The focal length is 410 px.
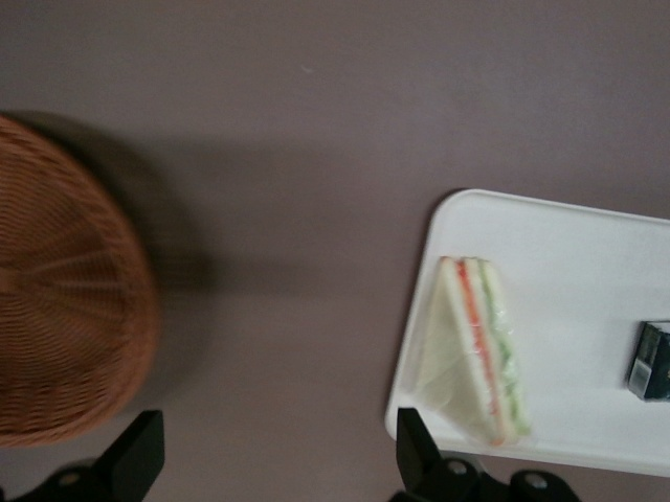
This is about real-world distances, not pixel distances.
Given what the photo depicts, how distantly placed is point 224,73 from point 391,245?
0.641 ft

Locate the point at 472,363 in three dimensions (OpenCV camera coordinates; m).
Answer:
(0.108, 0.086, 0.324)

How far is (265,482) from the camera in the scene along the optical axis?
44.4cm

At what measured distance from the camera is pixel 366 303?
0.378m

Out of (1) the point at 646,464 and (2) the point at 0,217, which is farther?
(1) the point at 646,464

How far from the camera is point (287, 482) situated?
0.445m

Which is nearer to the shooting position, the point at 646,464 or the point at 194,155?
the point at 194,155

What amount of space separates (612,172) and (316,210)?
0.252m

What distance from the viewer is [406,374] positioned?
395 millimetres

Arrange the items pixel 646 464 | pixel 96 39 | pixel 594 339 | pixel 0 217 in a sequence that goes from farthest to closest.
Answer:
1. pixel 646 464
2. pixel 594 339
3. pixel 0 217
4. pixel 96 39

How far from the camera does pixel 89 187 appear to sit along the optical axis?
28.5 centimetres

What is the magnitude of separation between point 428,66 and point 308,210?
0.149 m

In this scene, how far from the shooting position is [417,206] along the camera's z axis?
13.76 inches

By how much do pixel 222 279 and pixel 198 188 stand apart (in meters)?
0.084

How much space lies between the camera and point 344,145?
0.333 m

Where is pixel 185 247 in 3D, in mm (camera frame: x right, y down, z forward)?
(-135, -8, 359)

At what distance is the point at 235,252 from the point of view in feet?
1.186

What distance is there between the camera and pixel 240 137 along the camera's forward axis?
1.086 ft

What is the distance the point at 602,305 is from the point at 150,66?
444 millimetres

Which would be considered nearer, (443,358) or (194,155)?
(194,155)

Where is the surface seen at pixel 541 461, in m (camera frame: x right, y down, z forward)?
(0.221, 0.223, 0.437)

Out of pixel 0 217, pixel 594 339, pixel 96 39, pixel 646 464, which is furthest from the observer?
pixel 646 464

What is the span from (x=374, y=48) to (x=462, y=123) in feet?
0.300
